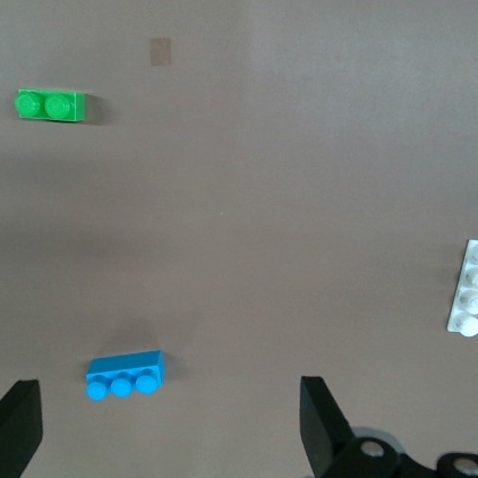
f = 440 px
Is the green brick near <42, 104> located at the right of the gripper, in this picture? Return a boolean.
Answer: False
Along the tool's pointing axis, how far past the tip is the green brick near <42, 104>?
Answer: I'd say 0.331 m.
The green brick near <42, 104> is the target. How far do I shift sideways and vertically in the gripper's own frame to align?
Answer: Move 0.164 m left and 0.161 m up.
